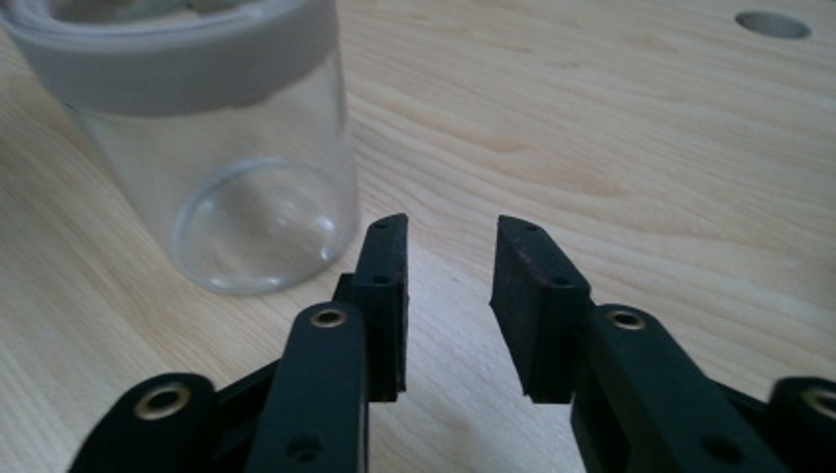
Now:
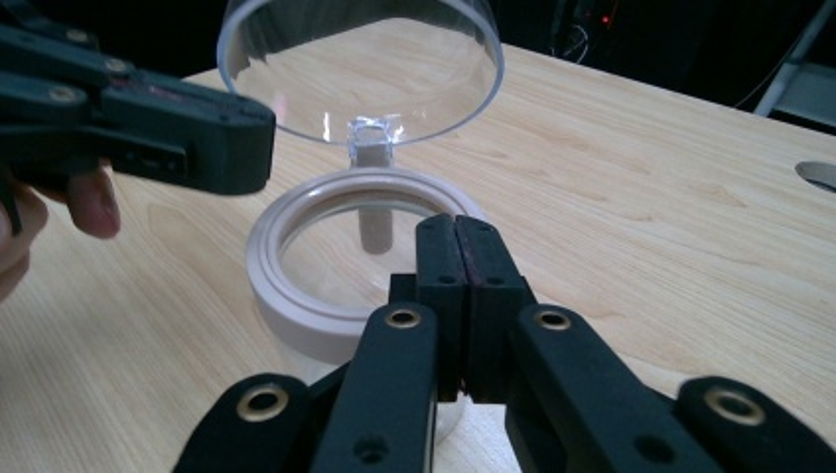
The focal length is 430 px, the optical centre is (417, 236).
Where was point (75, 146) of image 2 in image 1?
moved
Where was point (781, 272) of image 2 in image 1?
[705, 106]
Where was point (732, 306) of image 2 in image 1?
[650, 136]
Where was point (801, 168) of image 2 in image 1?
[742, 19]
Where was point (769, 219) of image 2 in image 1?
[701, 62]
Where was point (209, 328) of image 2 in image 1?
[69, 182]
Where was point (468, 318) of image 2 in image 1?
on the gripper
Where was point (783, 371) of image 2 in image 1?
[693, 187]
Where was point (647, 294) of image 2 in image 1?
[561, 129]
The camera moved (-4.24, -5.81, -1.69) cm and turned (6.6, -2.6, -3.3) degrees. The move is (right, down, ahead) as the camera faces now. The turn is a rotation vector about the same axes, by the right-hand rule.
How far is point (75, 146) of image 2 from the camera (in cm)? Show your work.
Match in image 1: it moved, so can't triangulate
Depth by eye ~ 10.5 cm
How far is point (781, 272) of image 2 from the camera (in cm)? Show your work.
Match in image 1: (705, 106)
Lens distortion: small
With the camera's turn undone = (705, 106) rotated by (-6.6, 2.6, 3.3) degrees = (732, 172)
Disparity in y = 172 - 272 = -100 px
Pixels from centre = 172 - 236 = -64 px
Depth = (focal length * move down - pixels from centre * move ahead) / disparity = (430 * (-5.81) - (-64) * (-1.69)) / (-100) = (-2498.3 - 108.16) / (-100) = -2606.46 / (-100) = 26.1 cm
